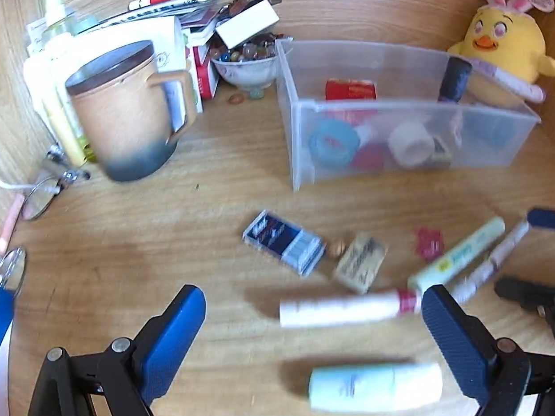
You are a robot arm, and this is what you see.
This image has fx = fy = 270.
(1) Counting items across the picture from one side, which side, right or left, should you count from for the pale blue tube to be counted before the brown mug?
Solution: right
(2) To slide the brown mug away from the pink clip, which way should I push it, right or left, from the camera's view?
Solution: left
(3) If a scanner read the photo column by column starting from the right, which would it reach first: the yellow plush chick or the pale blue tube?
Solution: the yellow plush chick
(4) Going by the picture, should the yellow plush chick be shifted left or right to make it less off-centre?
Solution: left
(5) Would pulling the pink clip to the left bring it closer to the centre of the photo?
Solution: yes
